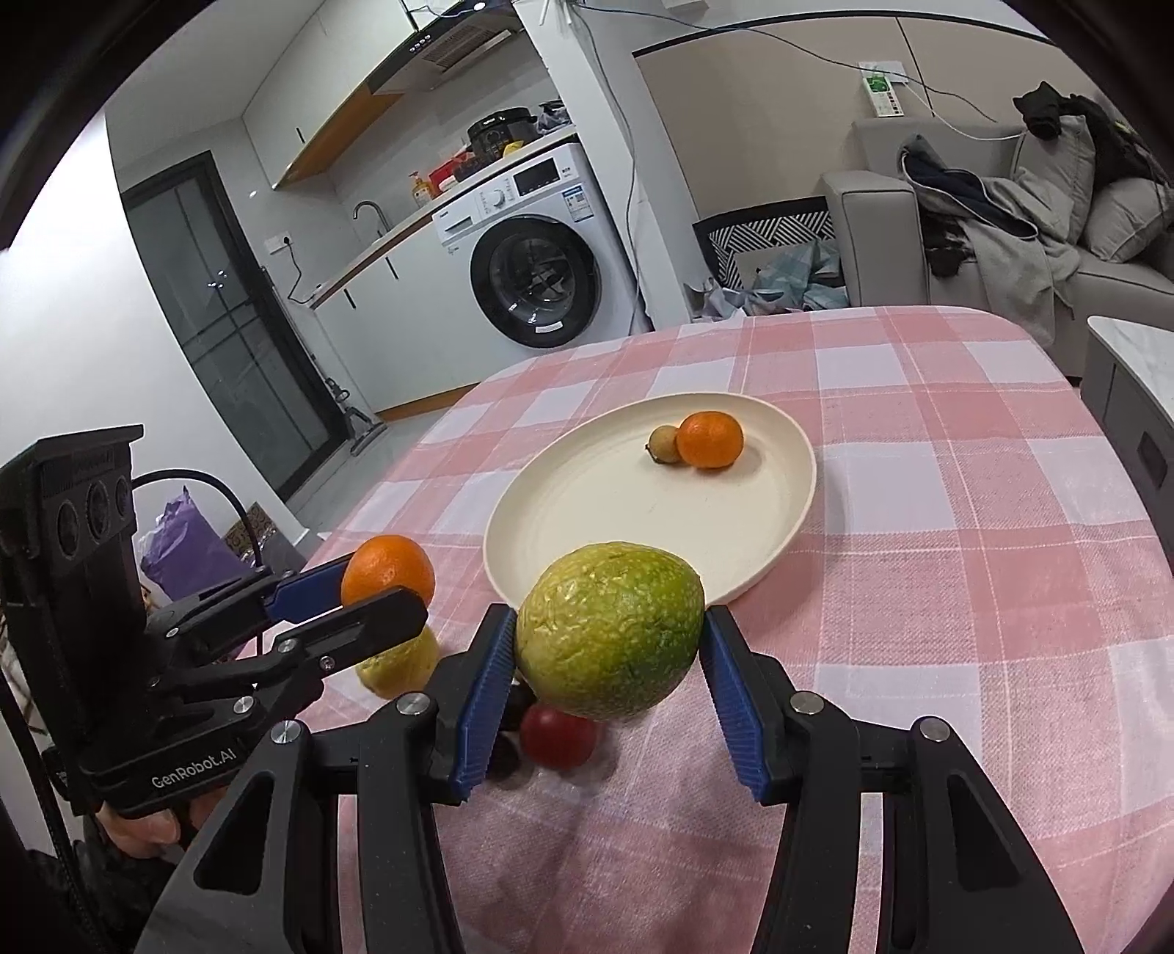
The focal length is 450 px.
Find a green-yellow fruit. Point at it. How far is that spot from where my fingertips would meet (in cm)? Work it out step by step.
Where the fingertips would meet: at (611, 630), depth ~ 12.9 cm
Green-yellow fruit: at (609, 627), depth ~ 9.6 cm
Ahead = object depth - fingertip depth = 9.6 - 12.9 = -3.3 cm
Right of the fingertips ~ -0.1 cm
Down from the fingertips ~ -1.0 cm
Distance = sqrt(ahead**2 + right**2 + down**2) = sqrt((-3.3)**2 + (-0.1)**2 + (-1.0)**2) = 3.4 cm
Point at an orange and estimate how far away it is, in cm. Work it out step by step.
Location: (711, 439)
Edge pixels: (676, 439), (743, 439)
Apparent size = 743 - 676 = 67 px
Real size ~ 4.0 cm
Distance from the camera = focal length * real size / apparent size = 450 * 4.0 / 67 = 26.9 cm
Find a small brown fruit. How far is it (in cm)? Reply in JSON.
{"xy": [662, 445], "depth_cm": 28.4}
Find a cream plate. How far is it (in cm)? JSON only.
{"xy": [593, 488], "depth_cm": 30.5}
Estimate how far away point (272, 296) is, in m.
1.671
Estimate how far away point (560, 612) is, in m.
0.099
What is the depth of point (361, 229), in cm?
200.2
